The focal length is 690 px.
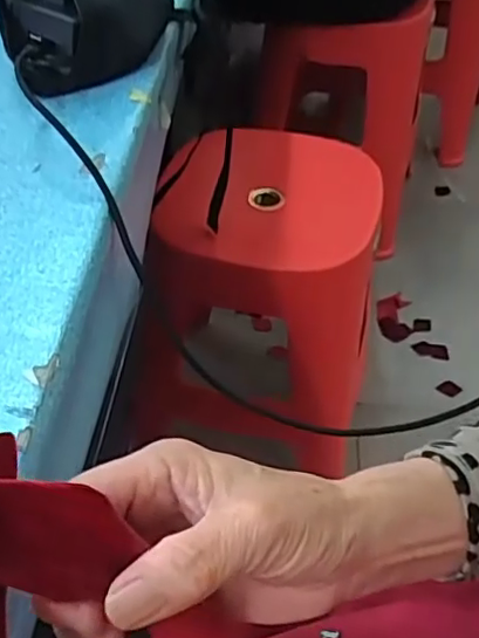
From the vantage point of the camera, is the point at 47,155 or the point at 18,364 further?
the point at 47,155

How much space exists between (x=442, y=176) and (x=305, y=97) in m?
0.39

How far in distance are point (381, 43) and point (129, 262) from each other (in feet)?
3.29

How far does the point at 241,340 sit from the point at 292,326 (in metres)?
0.44

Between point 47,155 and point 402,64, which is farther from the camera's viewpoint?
point 402,64

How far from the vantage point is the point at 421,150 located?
182.2 centimetres

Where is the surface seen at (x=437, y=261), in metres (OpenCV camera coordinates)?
(0.427, -0.121, 1.568)

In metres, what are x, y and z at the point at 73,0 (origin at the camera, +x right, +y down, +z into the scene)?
(-0.133, -0.251, 0.559)

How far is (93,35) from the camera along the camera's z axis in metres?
0.56

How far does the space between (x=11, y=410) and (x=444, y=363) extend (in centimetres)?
113.0

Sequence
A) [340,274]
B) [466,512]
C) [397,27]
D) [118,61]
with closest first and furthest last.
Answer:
1. [466,512]
2. [118,61]
3. [340,274]
4. [397,27]

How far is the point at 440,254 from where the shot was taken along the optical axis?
5.207ft

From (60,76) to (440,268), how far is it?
1.14 m

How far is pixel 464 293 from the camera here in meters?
1.49

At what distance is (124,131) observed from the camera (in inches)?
21.04

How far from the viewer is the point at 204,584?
0.659 ft

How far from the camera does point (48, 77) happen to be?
55.7cm

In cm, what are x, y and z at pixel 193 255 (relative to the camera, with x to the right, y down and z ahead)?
(-5.6, -7.5, 83.8)

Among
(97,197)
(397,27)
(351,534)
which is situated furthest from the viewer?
(397,27)

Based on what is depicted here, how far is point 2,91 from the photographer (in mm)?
572

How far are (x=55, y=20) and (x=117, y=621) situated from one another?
484 mm

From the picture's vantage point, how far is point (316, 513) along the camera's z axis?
236mm

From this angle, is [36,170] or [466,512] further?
[36,170]
